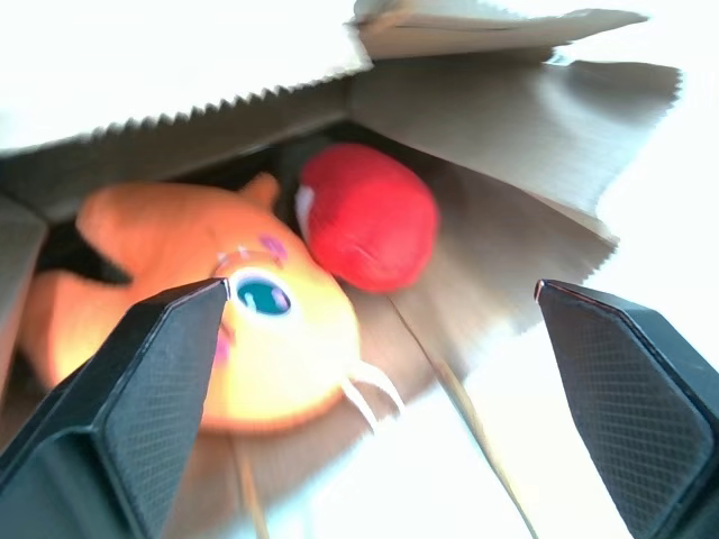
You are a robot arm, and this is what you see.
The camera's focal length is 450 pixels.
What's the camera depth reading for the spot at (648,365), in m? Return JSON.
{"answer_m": 0.066}
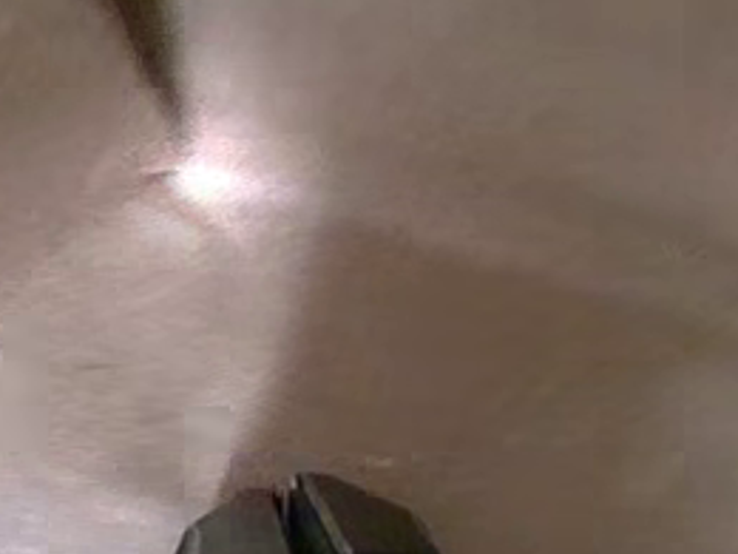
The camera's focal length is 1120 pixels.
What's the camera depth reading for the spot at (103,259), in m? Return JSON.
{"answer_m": 0.101}
